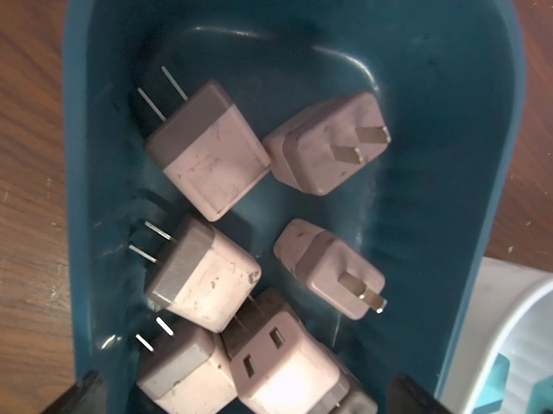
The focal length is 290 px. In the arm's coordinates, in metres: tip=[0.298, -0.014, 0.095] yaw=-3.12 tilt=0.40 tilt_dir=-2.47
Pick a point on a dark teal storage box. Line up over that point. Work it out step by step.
Dark teal storage box: at (306, 19)
Spot straight below the gripper: (211, 294)
Gap right in the picture ≈ 0.051 m
Gap up in the picture ≈ 0.117 m
Picture right, in the arm's axes = (cos(yaw), sin(yaw)) = (cos(-3.12), sin(-3.12)) = (-1.000, -0.022)
Picture up, in the arm's axes = (-sin(yaw), cos(yaw)) = (0.022, -1.000)
Move = gap right × picture right + gap up × picture up = 0.051 × (-1.000, -0.022) + 0.117 × (0.022, -1.000) = (-0.048, -0.118) m
New position = tip + move = (0.298, -0.014) + (-0.048, -0.118) = (0.250, -0.132) m
Distance to move = √((-0.048)² + (-0.118)²) = 0.127 m
Lined up already (within 0.02 m)? 0.127 ≥ 0.02, so no
